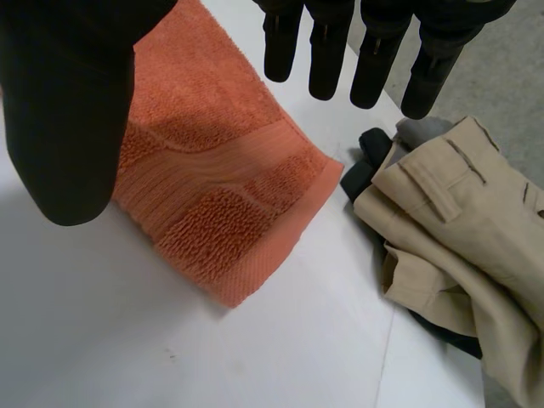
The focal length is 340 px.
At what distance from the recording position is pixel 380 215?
26.1 cm

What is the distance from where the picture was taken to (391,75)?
2.109 ft

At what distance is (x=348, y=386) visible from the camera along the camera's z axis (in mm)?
195

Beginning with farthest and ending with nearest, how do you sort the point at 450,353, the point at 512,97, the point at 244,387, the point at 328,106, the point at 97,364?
the point at 512,97 > the point at 328,106 > the point at 450,353 > the point at 244,387 > the point at 97,364

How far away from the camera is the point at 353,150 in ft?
1.230

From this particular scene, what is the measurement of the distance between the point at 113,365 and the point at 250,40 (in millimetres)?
318

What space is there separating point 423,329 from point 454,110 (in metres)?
0.490

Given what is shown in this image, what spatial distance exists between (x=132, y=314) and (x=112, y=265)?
0.022 meters

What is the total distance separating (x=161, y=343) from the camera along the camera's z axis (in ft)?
0.452

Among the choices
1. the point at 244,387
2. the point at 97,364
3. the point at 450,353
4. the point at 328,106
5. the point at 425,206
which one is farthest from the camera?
the point at 328,106

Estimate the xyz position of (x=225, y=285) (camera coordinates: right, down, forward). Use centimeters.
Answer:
(-2.1, 4.0, 16.0)

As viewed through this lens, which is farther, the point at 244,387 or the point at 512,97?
the point at 512,97

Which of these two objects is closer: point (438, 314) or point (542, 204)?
point (438, 314)

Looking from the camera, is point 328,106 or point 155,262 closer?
point 155,262

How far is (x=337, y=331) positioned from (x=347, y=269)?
0.053 m

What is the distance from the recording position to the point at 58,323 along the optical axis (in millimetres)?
118

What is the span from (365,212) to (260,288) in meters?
0.121

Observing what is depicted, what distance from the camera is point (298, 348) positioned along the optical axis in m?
0.185

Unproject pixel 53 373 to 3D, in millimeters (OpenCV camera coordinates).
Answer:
(-72, 57, 110)

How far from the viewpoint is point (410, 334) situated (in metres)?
0.267

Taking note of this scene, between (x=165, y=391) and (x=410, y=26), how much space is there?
67.3 centimetres

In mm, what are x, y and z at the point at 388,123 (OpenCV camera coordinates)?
(191, -125, 537)

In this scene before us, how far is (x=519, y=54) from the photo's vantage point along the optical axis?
0.548 meters
